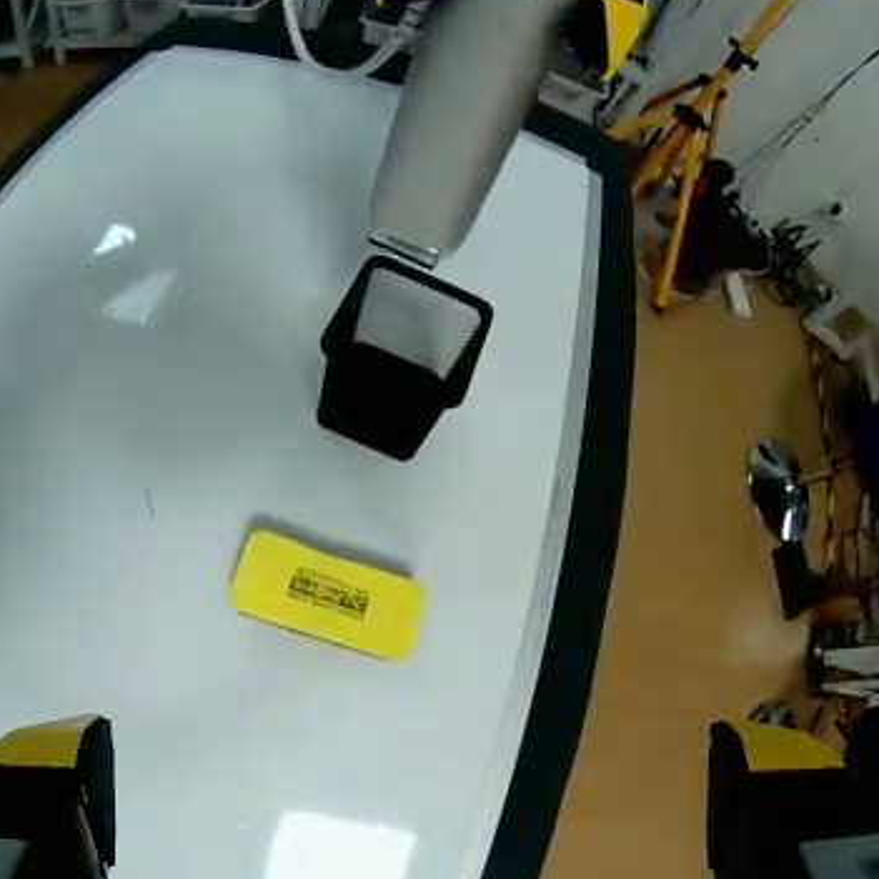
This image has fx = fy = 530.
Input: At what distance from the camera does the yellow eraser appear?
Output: It's 29.5cm away.
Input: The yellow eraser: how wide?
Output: Roughly 4.8cm.
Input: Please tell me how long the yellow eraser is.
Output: around 10.8cm
